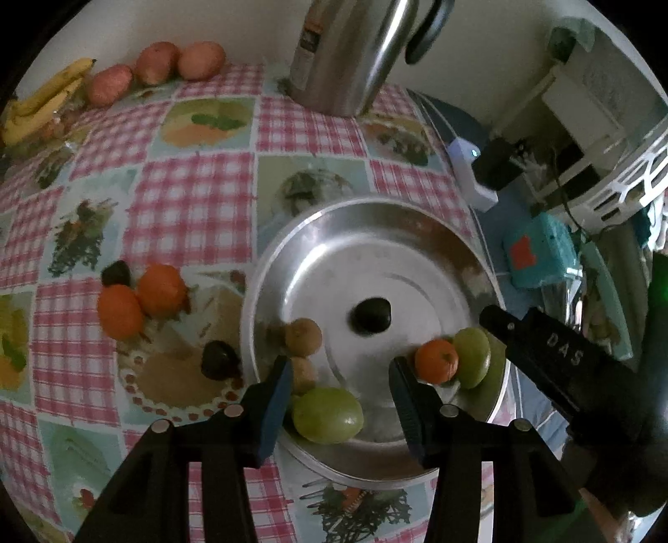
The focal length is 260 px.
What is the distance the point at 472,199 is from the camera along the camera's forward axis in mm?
287

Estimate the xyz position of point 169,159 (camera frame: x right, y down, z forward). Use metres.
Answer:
(-0.170, -0.135, 0.192)

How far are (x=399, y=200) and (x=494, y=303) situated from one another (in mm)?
135

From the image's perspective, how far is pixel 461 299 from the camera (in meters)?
0.235

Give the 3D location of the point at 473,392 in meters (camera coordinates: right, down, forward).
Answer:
(0.126, 0.092, 0.203)

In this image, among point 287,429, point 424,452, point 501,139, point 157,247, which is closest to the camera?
point 424,452

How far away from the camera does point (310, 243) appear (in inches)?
7.54

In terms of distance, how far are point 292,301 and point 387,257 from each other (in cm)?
9.6

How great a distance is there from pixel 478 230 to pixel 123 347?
389 millimetres

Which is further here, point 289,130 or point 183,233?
point 289,130

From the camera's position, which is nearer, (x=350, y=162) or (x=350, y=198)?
(x=350, y=198)

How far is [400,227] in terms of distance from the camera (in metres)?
0.225

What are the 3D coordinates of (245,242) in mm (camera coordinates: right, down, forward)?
(-75, -42, 194)

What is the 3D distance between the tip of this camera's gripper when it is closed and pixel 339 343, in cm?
6.3

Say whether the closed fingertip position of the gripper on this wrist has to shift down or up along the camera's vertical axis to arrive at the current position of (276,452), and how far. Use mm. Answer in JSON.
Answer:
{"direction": "down", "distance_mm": 79}

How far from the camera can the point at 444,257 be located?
235 mm

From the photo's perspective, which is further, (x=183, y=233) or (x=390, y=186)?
(x=390, y=186)

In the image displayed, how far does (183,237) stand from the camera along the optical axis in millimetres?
179

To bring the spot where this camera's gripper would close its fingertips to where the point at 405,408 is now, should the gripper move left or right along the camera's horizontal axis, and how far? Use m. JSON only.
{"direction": "right", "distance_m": 0.025}

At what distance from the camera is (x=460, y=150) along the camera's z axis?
29.4 cm

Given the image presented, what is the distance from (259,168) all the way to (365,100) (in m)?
0.179

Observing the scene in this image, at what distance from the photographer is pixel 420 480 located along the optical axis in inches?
5.67

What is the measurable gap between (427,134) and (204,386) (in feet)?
1.368

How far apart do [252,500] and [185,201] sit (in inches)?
9.76

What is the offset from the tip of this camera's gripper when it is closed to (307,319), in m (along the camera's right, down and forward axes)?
(-0.021, -0.017, 0.046)

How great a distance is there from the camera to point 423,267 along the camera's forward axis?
0.235 meters

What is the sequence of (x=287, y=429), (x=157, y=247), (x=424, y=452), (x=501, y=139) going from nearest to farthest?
(x=424, y=452)
(x=287, y=429)
(x=157, y=247)
(x=501, y=139)
